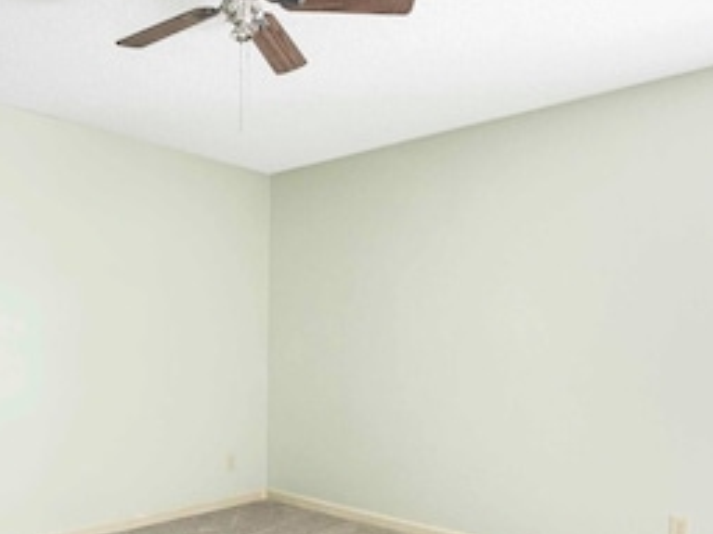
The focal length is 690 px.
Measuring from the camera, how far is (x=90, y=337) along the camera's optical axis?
4.10 metres

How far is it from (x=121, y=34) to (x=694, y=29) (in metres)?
2.41

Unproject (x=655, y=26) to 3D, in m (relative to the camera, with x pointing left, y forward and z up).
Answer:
(-1.20, 3.08, 0.96)

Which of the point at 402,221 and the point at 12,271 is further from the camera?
the point at 402,221

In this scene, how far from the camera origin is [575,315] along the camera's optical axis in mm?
3794

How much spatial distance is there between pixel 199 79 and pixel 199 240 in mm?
1564

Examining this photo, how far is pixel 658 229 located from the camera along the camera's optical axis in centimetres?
358

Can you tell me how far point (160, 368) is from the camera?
4.47 metres

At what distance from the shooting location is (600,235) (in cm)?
376

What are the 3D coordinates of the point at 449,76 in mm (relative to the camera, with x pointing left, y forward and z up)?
(-425, 3528, 893)

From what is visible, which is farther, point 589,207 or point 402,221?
point 402,221

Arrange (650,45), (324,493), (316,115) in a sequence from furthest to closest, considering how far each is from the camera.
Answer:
(324,493) > (316,115) > (650,45)

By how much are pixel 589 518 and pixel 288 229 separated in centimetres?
288

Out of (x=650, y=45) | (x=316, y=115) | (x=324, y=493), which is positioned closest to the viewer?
(x=650, y=45)

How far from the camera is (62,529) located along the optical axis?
151 inches

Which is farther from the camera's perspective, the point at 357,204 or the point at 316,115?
the point at 357,204

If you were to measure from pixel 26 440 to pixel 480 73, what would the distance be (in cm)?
315

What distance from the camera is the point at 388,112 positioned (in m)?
4.02

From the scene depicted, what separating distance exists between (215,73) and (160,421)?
231 centimetres

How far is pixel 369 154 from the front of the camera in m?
4.83

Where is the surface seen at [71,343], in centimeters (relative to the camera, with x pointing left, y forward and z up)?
(174, 400, -48)

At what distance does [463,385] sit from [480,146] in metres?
1.43

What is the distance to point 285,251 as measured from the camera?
5.22 meters
